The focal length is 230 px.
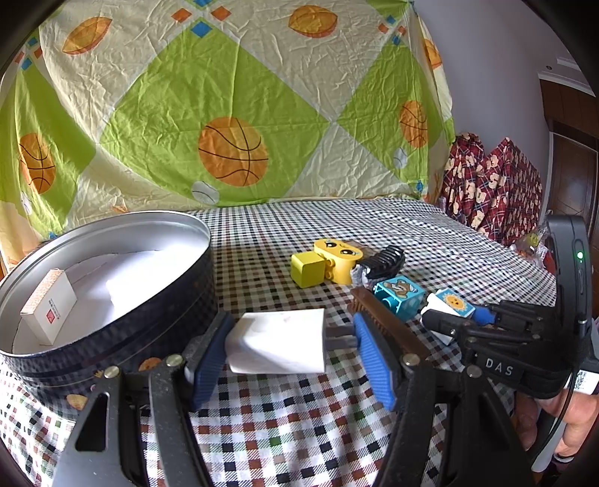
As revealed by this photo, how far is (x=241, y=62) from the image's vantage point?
34.7 cm

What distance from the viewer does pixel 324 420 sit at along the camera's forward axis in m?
0.113

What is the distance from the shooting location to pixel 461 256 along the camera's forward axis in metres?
0.321

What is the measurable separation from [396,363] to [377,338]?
18mm

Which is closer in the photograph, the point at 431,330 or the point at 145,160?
the point at 431,330

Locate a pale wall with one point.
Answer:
[498, 75]

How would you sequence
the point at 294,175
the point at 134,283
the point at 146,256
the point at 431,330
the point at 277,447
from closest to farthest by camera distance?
the point at 277,447
the point at 431,330
the point at 134,283
the point at 146,256
the point at 294,175

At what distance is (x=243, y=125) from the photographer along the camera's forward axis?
0.422m

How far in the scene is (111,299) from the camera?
18.8cm

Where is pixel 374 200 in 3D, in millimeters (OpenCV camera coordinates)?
(233, -159, 609)

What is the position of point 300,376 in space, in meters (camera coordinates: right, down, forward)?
(0.005, 0.083, 0.143)

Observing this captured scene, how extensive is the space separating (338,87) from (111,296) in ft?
2.021

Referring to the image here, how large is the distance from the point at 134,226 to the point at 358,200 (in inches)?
21.10

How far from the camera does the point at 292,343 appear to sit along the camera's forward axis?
0.095 meters

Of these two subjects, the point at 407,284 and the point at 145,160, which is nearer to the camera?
the point at 407,284

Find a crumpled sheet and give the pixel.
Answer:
(232, 112)

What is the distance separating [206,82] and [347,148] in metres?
0.375

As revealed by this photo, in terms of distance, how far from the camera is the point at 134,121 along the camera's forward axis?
1.055 ft

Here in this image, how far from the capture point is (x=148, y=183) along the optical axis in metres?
0.414
